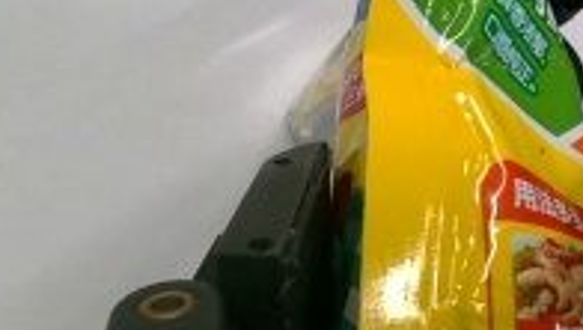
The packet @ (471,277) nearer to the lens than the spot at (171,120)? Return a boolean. true
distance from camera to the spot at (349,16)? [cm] Approximately 30.0 centimetres.
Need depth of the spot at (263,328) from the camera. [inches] Roughly 3.1 inches.
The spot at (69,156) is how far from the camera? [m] Close to 0.241 metres.
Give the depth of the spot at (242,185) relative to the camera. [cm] Roughly 25.6 centimetres from the viewpoint.
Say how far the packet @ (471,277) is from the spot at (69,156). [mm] Looks like 192 millimetres.
